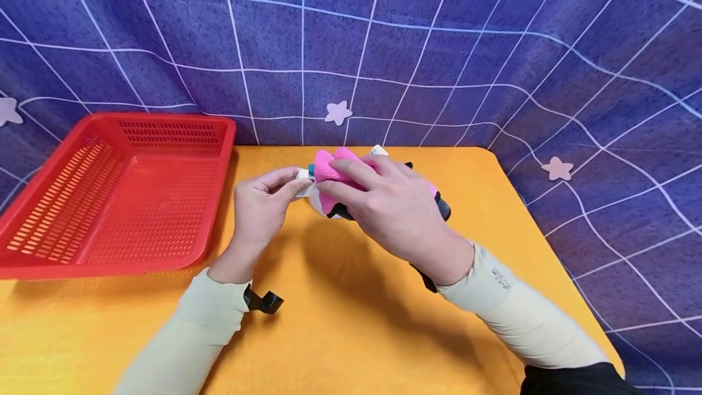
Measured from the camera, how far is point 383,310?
447 mm

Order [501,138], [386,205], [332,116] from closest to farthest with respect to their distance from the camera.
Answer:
[386,205], [332,116], [501,138]

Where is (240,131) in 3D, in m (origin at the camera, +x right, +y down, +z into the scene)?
(-0.258, -0.161, 0.576)

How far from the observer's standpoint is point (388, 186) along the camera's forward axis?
0.802ft

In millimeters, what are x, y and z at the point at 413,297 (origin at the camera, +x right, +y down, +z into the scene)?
(97, 194, 457)

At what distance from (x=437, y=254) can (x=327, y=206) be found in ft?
0.43

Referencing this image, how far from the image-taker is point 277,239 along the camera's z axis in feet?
1.63

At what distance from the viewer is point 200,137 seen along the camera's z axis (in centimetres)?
55.8

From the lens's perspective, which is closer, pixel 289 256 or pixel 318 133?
pixel 289 256

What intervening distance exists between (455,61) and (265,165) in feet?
1.50

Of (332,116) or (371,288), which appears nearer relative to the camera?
(371,288)

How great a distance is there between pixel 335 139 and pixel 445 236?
0.46 m

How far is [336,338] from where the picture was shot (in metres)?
0.41

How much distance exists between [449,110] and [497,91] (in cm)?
12.5

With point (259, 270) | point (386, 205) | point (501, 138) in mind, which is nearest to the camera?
point (386, 205)

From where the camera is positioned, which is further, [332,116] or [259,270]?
[332,116]

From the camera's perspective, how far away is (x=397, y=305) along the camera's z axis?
0.45 m

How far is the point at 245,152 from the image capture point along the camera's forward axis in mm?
622

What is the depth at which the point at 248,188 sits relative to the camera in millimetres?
325

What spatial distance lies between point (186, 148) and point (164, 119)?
0.07 metres

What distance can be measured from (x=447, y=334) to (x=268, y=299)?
0.30m

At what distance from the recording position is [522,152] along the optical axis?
0.65 metres

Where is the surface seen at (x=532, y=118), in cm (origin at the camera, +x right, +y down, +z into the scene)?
(39.6, -19.8, 59.1)
